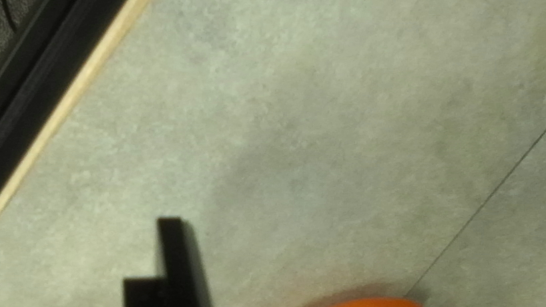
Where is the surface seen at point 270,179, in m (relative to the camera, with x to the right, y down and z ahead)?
(-0.001, 0.010, 0.272)

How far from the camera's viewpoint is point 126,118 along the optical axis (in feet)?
0.795

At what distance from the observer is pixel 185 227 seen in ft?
0.453

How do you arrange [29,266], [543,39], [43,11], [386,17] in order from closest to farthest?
1. [43,11]
2. [29,266]
3. [386,17]
4. [543,39]

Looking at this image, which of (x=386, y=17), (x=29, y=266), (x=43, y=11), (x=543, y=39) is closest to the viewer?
(x=43, y=11)

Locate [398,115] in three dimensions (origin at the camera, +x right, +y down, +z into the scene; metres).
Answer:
(0.045, -0.013, 0.284)

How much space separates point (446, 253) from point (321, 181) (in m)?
0.071

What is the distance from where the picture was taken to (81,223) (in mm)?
248

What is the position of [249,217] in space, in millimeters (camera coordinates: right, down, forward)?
(-9, 24, 274)

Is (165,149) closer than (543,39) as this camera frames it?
Yes

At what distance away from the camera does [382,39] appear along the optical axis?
0.271m

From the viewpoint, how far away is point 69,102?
23.4 centimetres

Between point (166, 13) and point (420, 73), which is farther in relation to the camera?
point (420, 73)

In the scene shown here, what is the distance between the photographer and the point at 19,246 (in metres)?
0.242

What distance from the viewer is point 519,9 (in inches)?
11.34

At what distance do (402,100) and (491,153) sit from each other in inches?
1.94

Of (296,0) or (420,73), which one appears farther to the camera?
(420,73)

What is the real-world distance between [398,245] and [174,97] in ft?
0.383

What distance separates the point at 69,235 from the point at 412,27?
0.142 metres

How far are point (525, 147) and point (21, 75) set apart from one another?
0.654ft

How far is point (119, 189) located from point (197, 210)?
3.1 cm

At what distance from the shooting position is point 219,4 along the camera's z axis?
243 mm

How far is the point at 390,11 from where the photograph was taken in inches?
10.55
